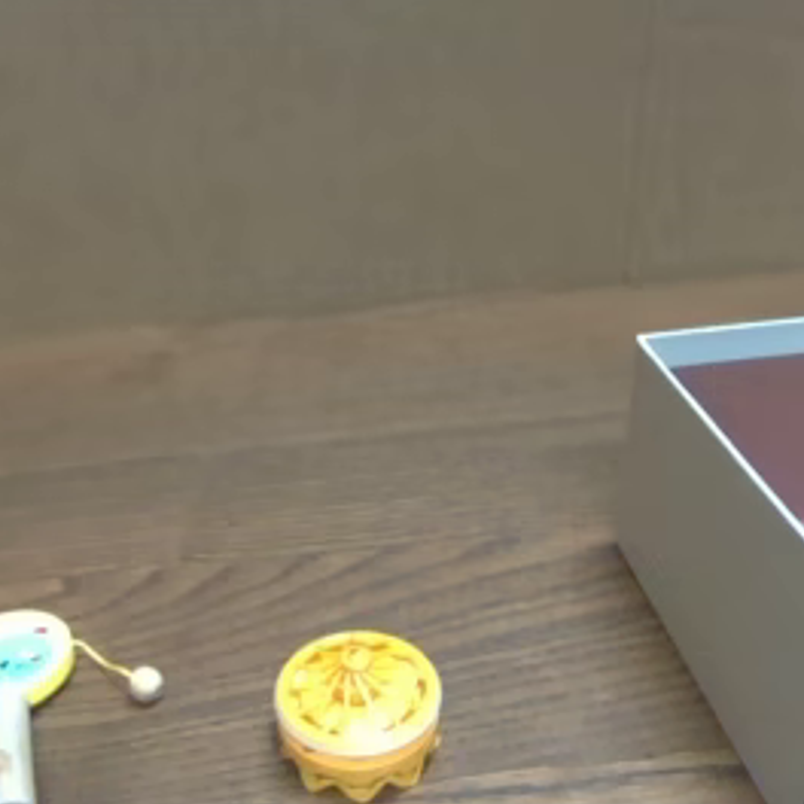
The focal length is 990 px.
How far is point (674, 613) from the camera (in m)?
0.342
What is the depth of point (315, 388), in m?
0.532
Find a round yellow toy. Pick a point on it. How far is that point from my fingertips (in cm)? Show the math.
Where the fingertips would meet: pixel (318, 774), depth ≈ 9.5 cm
Round yellow toy: pixel (357, 695), depth ≈ 30.5 cm
Ahead = object depth - fingertip depth = 30.5 - 9.5 = 21.0 cm
Right of the fingertips ≈ 1.0 cm
Down from the fingertips ≈ 5.0 cm
Total distance = √(ahead² + right² + down²) = √(21.0² + 1.0² + 5.0²) = 21.6 cm
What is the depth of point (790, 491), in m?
0.393
